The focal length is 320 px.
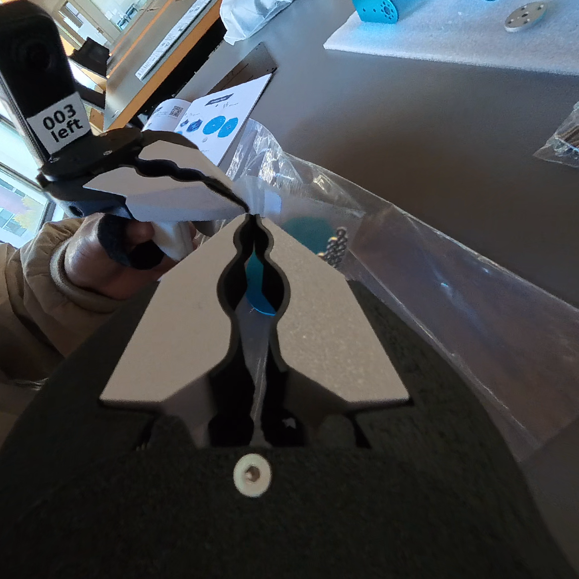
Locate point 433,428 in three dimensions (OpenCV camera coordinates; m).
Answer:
(0.026, 0.025, 0.066)

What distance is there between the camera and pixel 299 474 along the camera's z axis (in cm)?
5.4

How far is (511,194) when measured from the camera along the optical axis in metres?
0.17

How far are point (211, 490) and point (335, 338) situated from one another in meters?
0.04

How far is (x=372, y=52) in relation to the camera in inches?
11.13

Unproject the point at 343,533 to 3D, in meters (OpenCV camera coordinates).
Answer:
(0.007, 0.033, 0.049)

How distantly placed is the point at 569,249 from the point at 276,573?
0.17 metres

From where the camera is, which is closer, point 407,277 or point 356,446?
point 356,446

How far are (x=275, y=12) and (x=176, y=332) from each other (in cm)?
60.8

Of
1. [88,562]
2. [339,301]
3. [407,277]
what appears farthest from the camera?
[407,277]

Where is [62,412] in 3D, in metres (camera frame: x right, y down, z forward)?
(-0.044, 0.023, 0.061)

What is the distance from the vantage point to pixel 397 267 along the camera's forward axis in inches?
7.32

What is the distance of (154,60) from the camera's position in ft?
3.27

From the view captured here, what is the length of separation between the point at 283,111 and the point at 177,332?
0.33 metres

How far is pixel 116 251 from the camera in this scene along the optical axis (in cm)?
19.4

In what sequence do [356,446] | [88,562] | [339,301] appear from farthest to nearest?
[339,301], [356,446], [88,562]

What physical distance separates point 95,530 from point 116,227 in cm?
17.9

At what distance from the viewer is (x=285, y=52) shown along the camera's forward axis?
0.40 metres

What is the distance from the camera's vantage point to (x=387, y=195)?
0.21m

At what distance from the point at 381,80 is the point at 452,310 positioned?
0.694 feet

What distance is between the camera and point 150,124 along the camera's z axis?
1.784 feet

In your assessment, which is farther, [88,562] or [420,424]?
[420,424]
